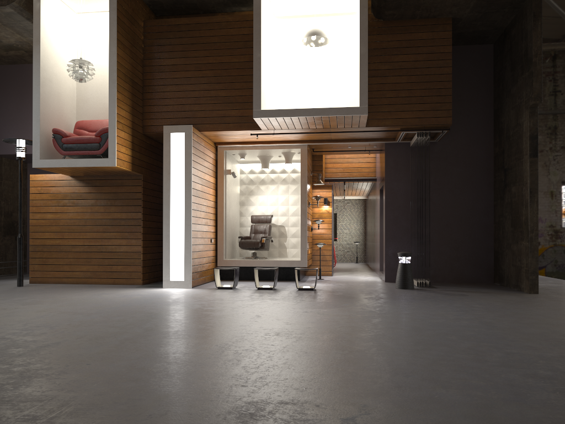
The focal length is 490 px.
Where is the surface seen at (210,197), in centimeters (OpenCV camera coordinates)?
(-155, -83, 1050)

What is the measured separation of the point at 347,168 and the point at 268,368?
35.3 feet

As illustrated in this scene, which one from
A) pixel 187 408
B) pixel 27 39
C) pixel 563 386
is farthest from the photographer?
pixel 27 39

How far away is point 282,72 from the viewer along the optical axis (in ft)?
33.8

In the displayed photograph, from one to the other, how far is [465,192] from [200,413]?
30.0 feet

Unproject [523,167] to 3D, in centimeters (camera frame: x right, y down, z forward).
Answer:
(425, -121, 861)

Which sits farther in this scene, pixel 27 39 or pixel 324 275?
pixel 324 275

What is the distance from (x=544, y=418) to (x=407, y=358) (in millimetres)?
1341

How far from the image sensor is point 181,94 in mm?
9766

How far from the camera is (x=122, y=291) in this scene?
8.70 metres

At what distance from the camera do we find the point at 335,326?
5180mm

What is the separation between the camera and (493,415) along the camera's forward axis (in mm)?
2559

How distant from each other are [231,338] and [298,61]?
24.3ft

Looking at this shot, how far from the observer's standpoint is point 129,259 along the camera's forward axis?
32.4 ft

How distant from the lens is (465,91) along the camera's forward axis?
34.2ft

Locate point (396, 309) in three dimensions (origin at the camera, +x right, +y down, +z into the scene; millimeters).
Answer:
(1502, 964, 6412)

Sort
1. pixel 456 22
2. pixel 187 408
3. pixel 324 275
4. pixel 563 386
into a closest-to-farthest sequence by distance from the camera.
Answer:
pixel 187 408 < pixel 563 386 < pixel 456 22 < pixel 324 275

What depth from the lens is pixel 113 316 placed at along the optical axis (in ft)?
19.2

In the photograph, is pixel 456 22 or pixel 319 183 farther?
pixel 319 183

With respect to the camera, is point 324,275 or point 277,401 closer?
point 277,401

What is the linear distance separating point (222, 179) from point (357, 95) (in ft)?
11.3

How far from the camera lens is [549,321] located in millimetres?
5514

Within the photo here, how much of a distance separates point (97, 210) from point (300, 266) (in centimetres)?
438
